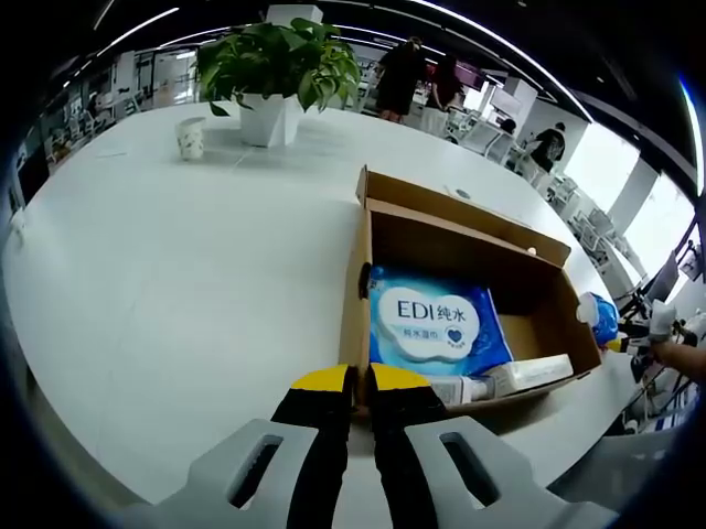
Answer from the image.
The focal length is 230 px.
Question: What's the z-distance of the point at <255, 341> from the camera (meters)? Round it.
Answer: 0.18m

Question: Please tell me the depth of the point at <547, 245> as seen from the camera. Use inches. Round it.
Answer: 11in

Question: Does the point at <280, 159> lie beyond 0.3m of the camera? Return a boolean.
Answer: true

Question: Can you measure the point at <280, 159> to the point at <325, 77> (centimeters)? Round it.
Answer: 20cm

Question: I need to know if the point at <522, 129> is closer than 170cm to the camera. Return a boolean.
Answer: false

